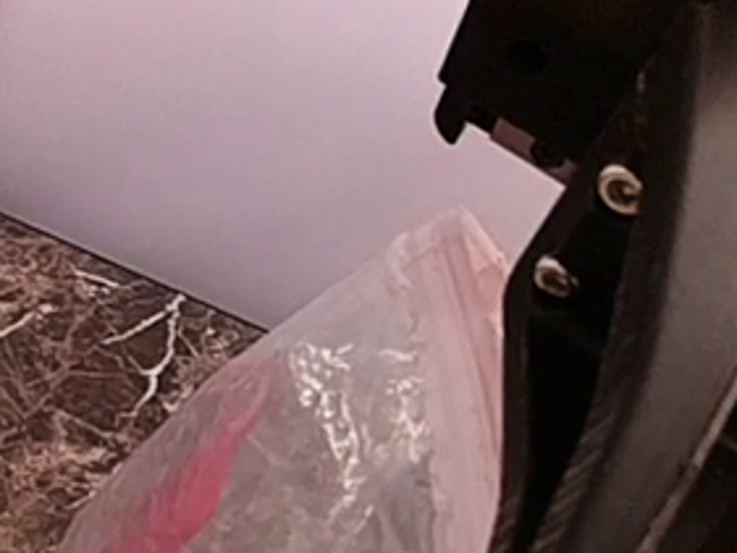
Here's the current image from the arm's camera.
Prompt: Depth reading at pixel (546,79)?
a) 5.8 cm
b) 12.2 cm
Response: b

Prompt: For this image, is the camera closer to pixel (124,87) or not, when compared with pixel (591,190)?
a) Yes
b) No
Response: b

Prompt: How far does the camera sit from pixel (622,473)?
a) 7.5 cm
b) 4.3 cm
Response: a

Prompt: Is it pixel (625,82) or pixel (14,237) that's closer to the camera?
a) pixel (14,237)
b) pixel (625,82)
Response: b

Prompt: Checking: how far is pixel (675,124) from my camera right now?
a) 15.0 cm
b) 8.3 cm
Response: b

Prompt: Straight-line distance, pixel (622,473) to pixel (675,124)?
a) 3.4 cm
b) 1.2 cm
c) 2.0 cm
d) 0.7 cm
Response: a

